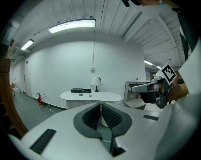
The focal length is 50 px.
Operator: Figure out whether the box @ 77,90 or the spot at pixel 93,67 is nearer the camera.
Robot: box @ 77,90
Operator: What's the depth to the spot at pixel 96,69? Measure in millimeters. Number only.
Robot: 1192
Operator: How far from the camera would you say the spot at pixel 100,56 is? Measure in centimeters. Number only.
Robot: 118.1
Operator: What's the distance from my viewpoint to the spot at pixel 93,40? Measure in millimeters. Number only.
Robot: 1127
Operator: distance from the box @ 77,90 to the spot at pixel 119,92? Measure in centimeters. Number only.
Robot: 112.3
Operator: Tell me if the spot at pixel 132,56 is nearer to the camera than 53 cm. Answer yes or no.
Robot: No.
